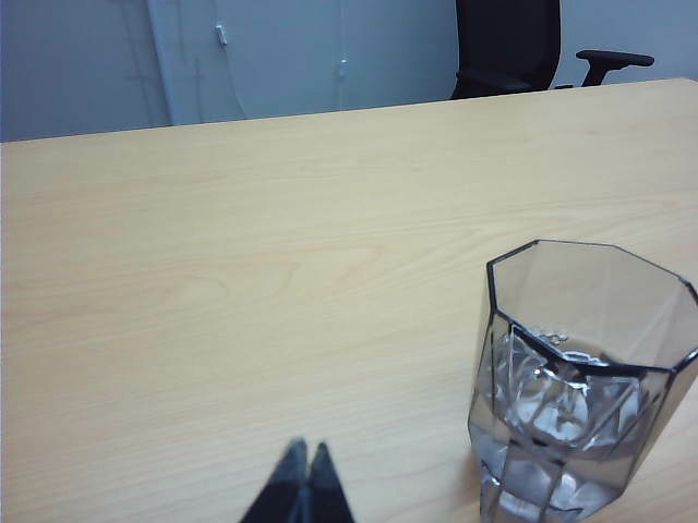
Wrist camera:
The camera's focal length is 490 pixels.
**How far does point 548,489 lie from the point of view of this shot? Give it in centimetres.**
19.7cm.

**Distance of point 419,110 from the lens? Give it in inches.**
28.2in.

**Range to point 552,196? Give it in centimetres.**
48.3cm.

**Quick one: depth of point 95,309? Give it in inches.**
13.4in.

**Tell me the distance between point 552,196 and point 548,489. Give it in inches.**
13.6in.

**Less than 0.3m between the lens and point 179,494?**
Yes.

